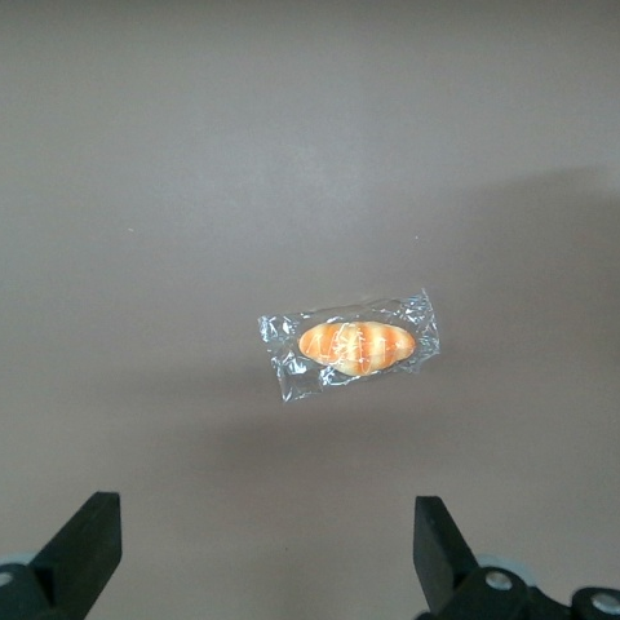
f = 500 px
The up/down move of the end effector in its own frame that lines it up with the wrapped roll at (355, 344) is 1.7 inches down.
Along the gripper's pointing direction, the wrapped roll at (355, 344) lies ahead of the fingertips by 15.4 inches.
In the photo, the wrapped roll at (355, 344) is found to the right of the gripper.
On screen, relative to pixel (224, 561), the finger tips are higher.
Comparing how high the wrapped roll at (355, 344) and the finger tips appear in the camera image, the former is higher.
